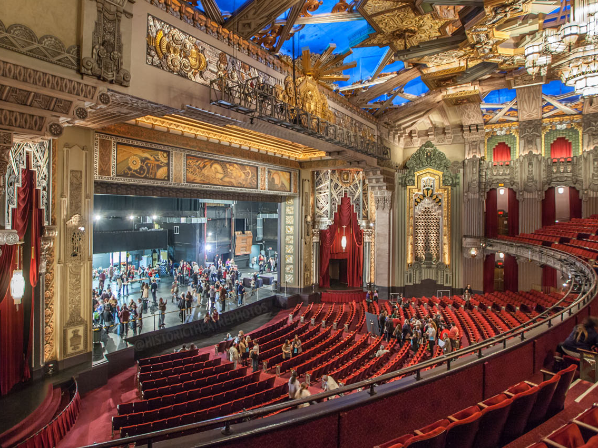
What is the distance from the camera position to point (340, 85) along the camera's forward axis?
474 inches

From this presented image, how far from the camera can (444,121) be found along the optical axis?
18177 millimetres

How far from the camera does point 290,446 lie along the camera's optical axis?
2811mm

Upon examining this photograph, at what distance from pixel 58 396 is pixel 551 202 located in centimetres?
2048

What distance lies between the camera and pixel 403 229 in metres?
18.9

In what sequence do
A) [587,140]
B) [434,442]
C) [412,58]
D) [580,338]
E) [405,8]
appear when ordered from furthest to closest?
[587,140]
[412,58]
[405,8]
[580,338]
[434,442]

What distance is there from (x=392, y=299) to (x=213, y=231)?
10.8m

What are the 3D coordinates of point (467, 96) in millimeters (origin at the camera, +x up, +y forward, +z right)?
(5340, 15022, 6952)

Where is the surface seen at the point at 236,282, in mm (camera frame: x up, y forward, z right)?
(-2809, 17102, -3082)

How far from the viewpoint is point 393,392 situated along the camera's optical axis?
3.22m

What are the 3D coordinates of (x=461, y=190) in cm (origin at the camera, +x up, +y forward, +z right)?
(171, 1830, 809)

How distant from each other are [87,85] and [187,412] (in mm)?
5796

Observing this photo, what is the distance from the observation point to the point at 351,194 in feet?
58.2

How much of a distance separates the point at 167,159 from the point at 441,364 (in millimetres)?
9007

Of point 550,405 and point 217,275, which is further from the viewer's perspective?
point 217,275

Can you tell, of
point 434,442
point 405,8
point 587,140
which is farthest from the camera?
point 587,140

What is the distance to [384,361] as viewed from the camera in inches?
367

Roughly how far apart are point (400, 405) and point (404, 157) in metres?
17.3

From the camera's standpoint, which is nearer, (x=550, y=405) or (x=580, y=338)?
(x=550, y=405)

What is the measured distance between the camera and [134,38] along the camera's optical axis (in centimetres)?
547

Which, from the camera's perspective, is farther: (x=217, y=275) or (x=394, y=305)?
(x=217, y=275)

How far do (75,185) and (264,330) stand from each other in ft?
24.5

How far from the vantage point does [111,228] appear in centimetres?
1666
